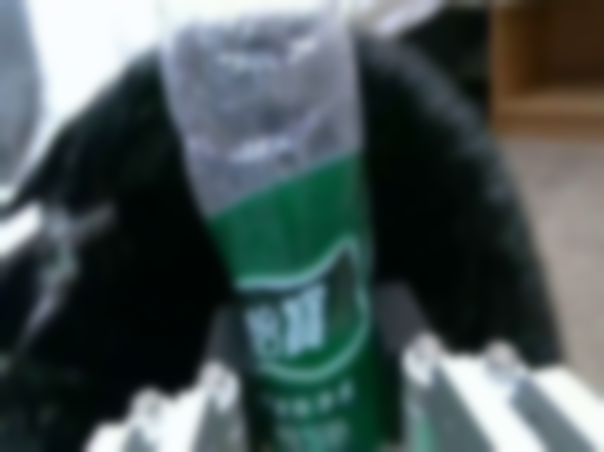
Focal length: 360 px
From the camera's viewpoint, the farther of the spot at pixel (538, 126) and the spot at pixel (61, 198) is the spot at pixel (538, 126).
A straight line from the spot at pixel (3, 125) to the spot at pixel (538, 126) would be 113.1 cm long.
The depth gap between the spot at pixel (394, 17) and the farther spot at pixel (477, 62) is 27.9 cm.
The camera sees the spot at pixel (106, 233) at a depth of 20.9 cm.
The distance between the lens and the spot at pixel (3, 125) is 40.5 cm.
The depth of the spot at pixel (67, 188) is 19.8 cm.
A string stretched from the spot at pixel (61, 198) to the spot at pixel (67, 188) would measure 0.5 cm.
